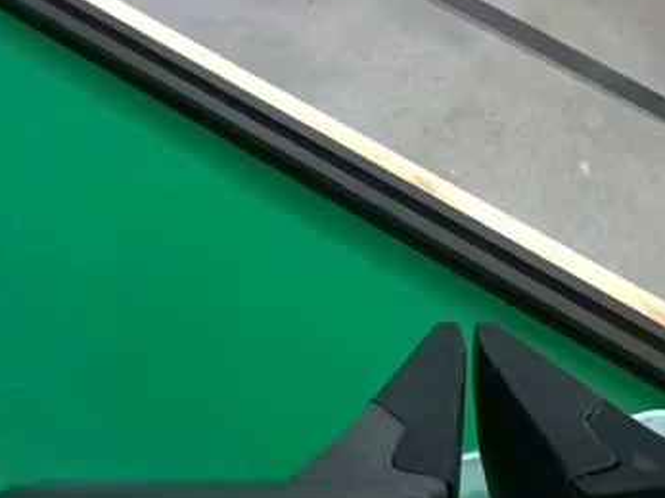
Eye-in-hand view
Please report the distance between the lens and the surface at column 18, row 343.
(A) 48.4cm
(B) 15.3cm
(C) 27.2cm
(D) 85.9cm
C
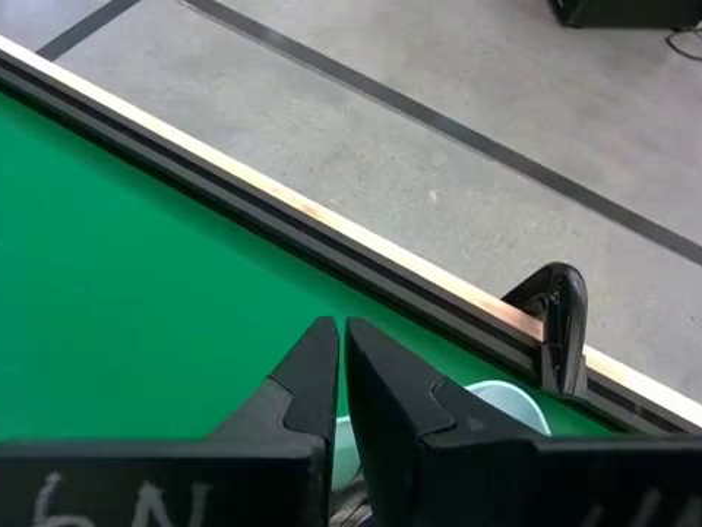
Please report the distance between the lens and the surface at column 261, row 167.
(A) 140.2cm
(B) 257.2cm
A
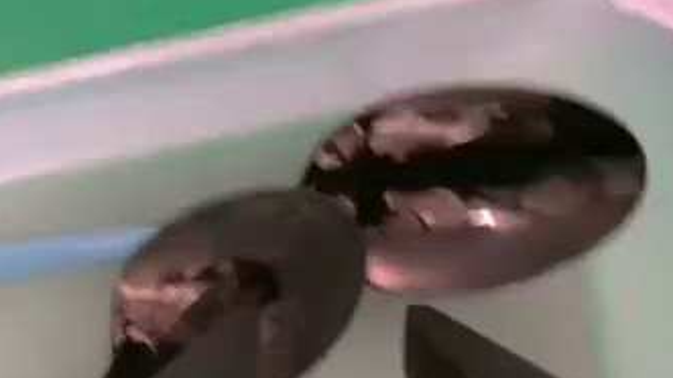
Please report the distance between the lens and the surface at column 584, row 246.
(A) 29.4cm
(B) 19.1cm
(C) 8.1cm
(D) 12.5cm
D
